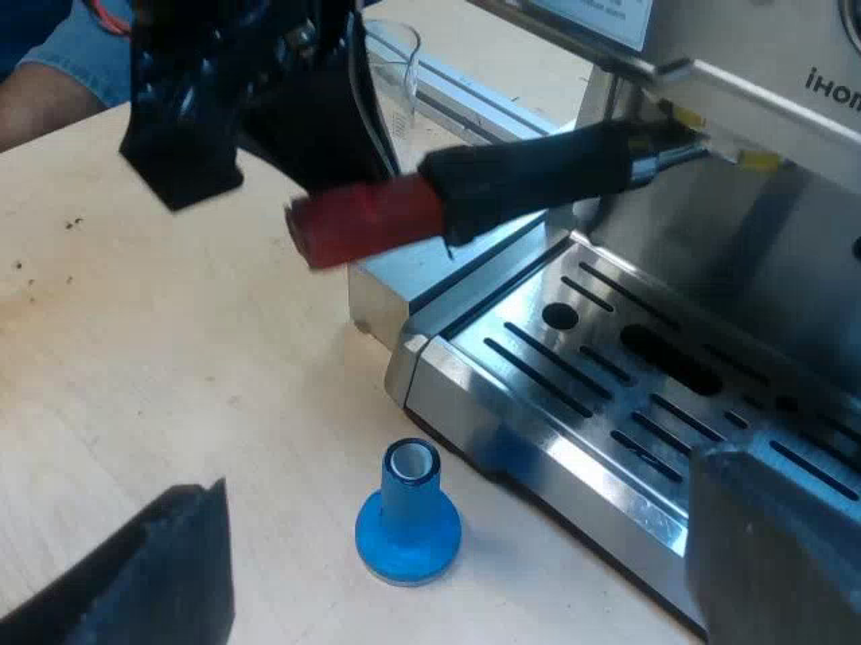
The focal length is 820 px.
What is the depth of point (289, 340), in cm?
48.4
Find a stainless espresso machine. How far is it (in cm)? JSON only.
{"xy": [794, 54], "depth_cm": 22.5}
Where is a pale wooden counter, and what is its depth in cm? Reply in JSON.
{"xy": [162, 336], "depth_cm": 48.1}
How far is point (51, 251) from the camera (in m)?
0.52
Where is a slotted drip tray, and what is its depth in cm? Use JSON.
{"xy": [632, 363], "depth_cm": 41.0}
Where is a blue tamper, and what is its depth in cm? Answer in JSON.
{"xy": [406, 519], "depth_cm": 36.1}
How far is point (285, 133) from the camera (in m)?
0.25
